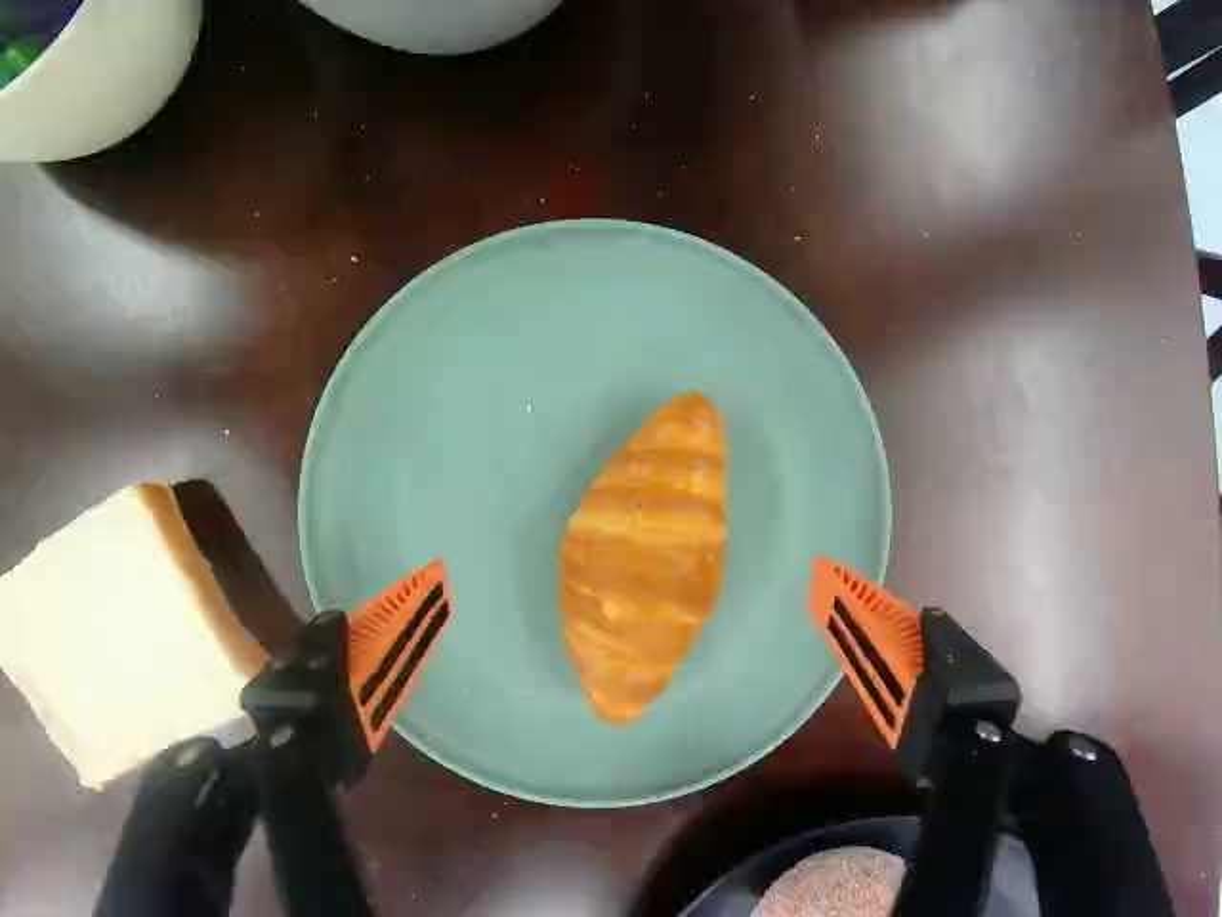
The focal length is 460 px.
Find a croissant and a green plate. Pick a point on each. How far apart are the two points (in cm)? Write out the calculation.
Croissant: at (642, 545), depth ≈ 16.9 cm
Green plate: at (468, 419), depth ≈ 20.4 cm
Difference in the image plane ≈ 9.2 cm
Depth difference = 20.4 − 16.9 = 3.5 cm
Total distance = √(difference in the image plane² + depth difference²) = √(9.2² + 3.5²) = 9.8 cm
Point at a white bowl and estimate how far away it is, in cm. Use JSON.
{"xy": [426, 27], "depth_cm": 16.5}
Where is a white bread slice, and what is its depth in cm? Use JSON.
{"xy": [128, 654], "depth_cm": 19.9}
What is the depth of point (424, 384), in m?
0.20
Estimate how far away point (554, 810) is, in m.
0.22
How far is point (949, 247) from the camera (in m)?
0.21
